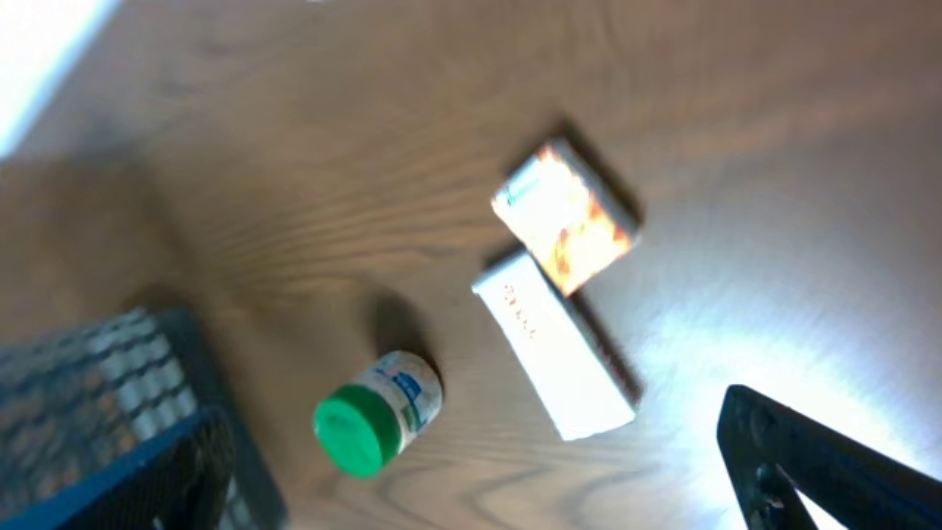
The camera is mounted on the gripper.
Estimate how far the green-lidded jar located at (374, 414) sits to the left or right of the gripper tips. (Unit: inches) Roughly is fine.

left: 3

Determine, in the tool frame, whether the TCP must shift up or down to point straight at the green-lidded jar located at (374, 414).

down

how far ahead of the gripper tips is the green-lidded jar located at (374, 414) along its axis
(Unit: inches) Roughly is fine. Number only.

8

